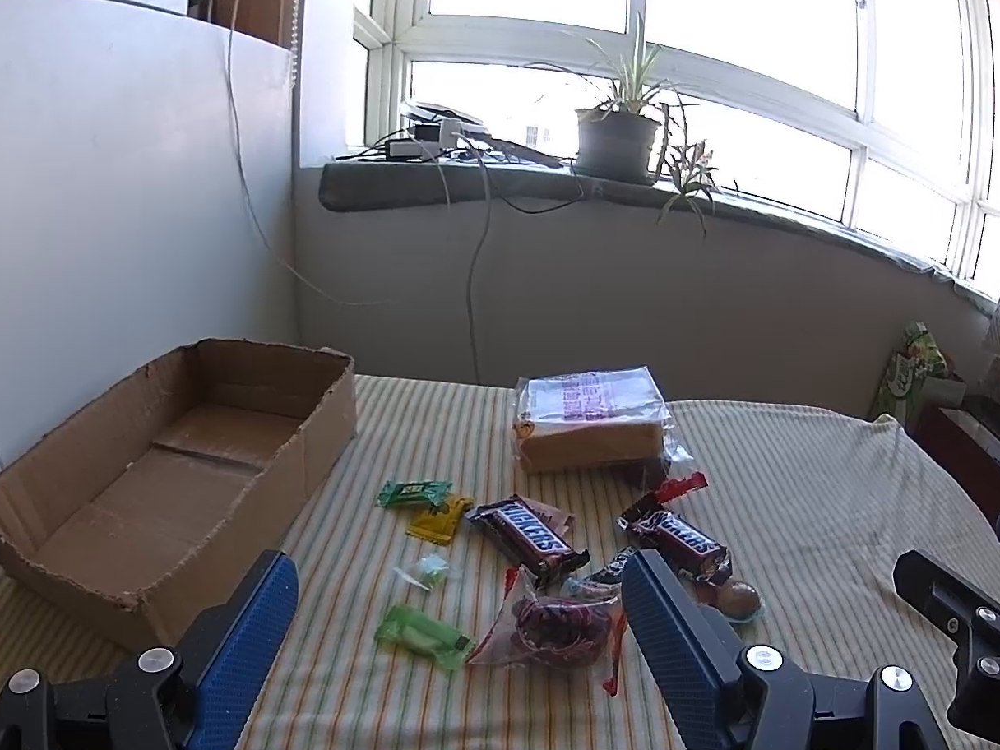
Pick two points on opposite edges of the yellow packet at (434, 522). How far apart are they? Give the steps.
Physical size ≈ 3.4 cm
Edge pixels: (424, 540), (451, 495)
Size in pixels = √((451 - 424)² + (540 - 495)²) = 52 px
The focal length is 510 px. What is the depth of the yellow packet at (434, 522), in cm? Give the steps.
Depth = focal length × physical size / size in pixels = 510 × 3.4 / 52 = 33.3 cm
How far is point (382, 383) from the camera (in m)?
0.470
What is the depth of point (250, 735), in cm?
17.6
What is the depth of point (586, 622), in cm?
20.4
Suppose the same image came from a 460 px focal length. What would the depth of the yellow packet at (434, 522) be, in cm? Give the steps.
Depth = focal length × physical size / size in pixels = 460 × 3.4 / 52 = 30.1 cm
